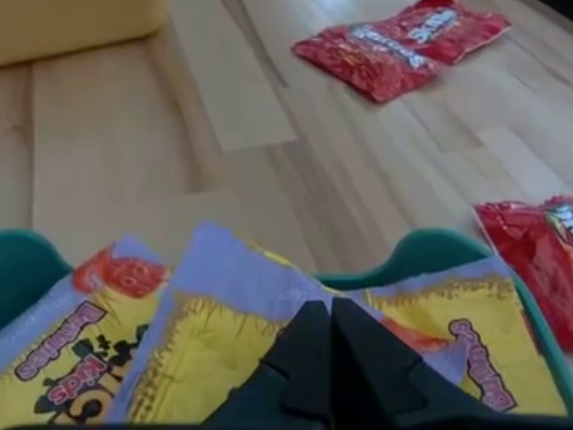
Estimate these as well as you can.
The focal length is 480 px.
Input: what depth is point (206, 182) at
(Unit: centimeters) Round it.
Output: 23 centimeters
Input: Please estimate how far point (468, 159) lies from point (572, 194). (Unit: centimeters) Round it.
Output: 5 centimeters
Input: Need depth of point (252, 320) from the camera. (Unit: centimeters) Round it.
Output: 11 centimeters
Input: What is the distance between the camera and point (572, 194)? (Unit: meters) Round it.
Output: 0.24 meters
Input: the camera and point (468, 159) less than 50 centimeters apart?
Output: yes
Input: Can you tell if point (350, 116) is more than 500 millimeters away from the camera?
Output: no
